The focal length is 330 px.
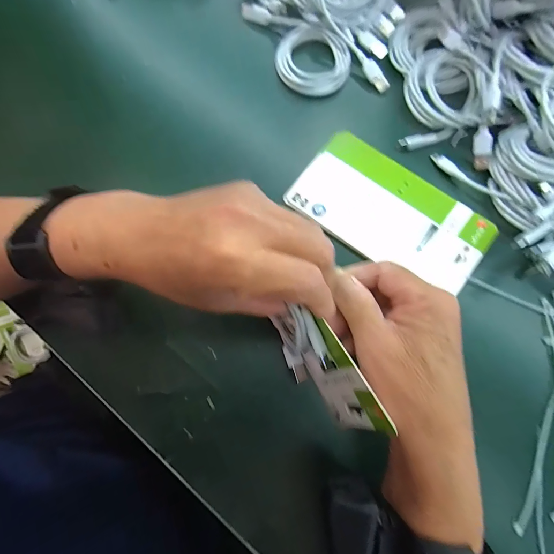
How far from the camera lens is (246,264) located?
0.16m

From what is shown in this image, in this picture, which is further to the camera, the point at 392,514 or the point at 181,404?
the point at 181,404

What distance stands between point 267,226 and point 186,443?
0.699ft

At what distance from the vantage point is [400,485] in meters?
0.21

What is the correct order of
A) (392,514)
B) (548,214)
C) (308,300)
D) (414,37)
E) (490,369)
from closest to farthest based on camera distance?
(308,300)
(392,514)
(548,214)
(414,37)
(490,369)

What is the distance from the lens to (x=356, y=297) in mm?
232

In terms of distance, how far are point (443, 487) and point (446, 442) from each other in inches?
0.97

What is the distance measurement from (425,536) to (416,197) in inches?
10.65

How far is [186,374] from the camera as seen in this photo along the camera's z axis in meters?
0.30

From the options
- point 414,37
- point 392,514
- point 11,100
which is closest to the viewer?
point 392,514

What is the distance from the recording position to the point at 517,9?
294mm

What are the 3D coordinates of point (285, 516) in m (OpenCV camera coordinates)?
(0.006, 0.187, 0.260)

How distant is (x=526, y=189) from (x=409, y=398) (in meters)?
0.24

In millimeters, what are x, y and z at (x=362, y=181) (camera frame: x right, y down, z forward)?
(85, -95, 332)

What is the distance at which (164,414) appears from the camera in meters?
0.29

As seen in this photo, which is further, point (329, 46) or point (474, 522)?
point (329, 46)

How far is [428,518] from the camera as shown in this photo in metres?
0.18

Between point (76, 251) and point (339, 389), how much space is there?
0.20 m

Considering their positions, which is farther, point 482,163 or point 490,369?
point 490,369

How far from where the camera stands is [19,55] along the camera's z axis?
55.3 centimetres

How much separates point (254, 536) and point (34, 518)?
155 millimetres

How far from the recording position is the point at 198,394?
296 millimetres

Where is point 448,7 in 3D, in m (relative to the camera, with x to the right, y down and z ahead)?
(0.177, -0.278, 0.343)
